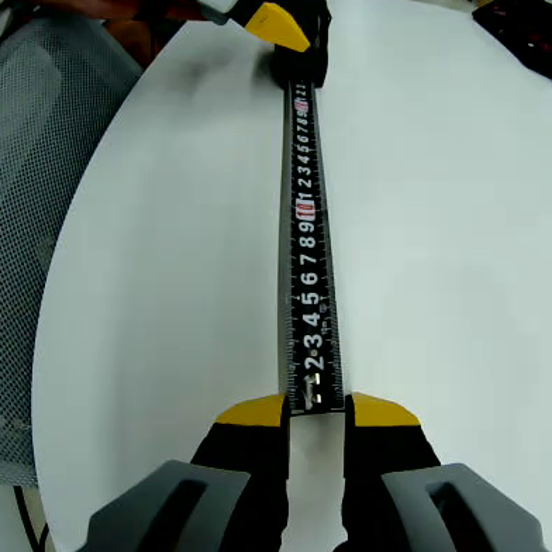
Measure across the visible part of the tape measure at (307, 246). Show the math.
Actual size ≈ 2.4 cm
Endpoints: (282, 248), (328, 245)
Apparent size = √((328 − 282)² + (248 − 245)²) = 46 px
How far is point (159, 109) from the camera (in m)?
0.23
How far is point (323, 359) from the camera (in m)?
0.12
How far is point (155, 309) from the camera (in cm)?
14.7
